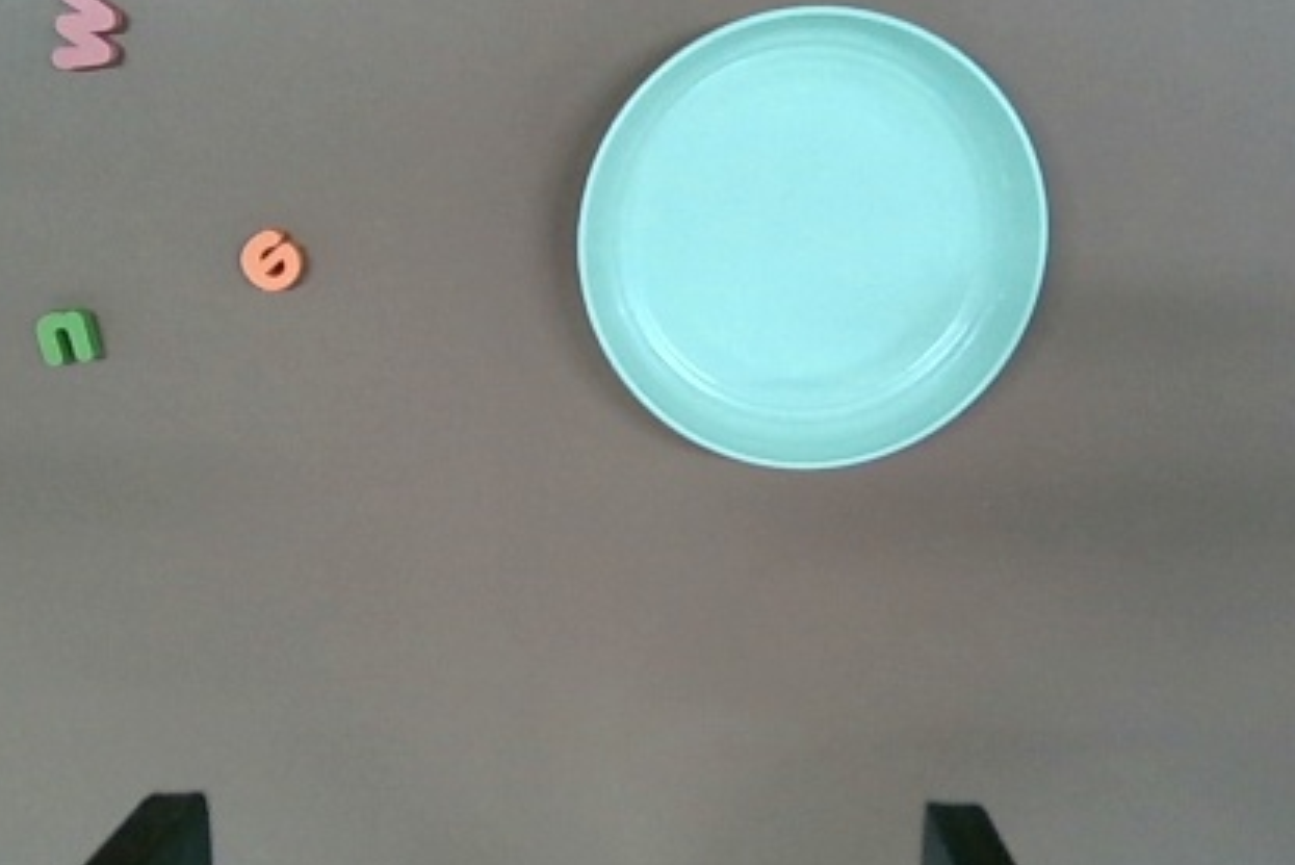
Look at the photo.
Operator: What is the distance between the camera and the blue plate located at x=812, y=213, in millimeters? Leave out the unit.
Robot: 528
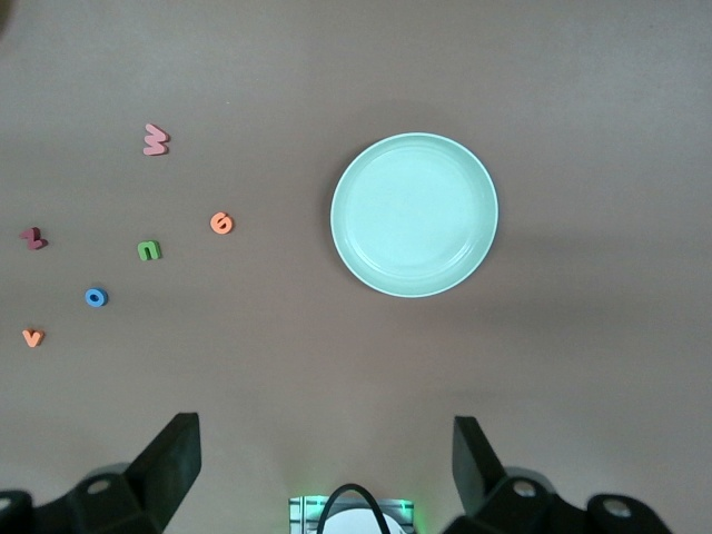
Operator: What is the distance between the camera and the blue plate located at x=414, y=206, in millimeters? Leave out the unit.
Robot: 528
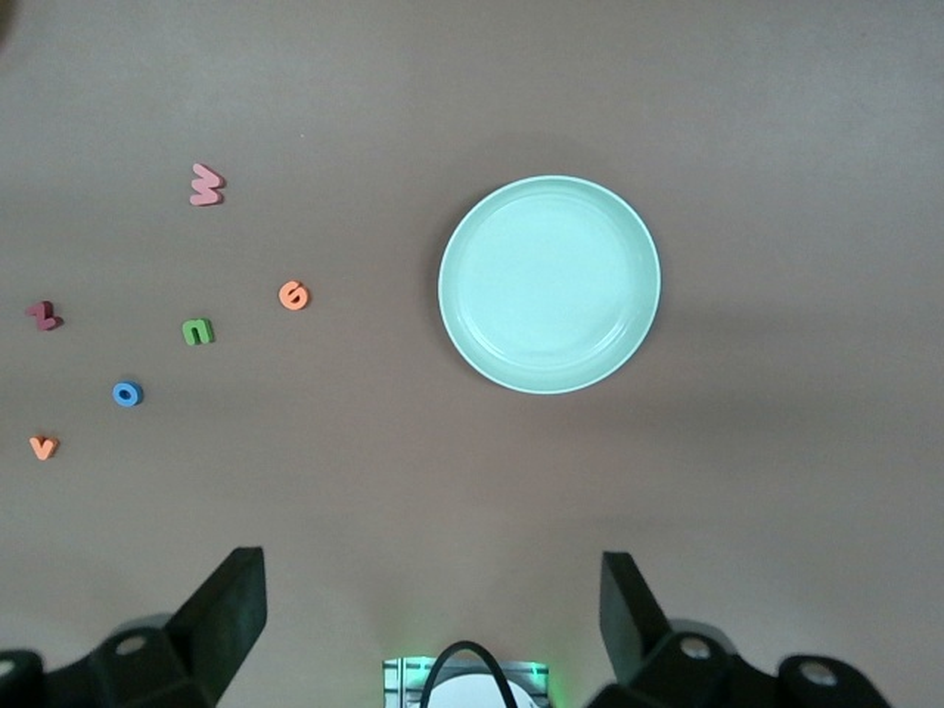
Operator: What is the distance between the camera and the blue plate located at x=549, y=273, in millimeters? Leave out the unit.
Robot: 528
